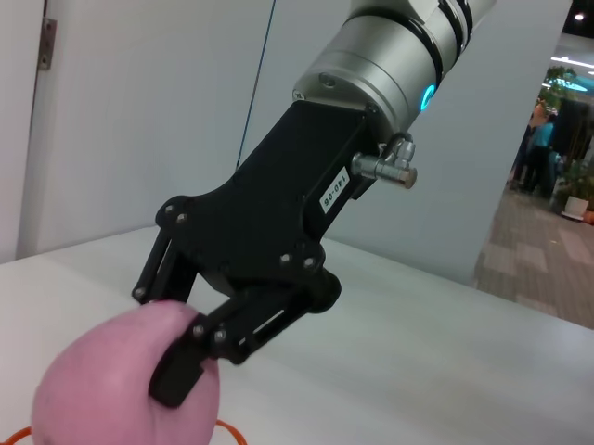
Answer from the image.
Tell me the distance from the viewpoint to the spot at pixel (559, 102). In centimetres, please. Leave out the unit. 425.8
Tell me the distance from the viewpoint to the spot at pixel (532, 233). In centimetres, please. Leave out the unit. 403.9
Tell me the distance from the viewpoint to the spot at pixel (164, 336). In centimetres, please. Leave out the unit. 19.4
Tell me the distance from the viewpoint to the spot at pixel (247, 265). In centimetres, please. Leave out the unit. 21.0
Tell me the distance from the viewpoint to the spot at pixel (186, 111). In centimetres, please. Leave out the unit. 74.3
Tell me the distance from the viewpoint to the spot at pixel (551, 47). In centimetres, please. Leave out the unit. 77.3
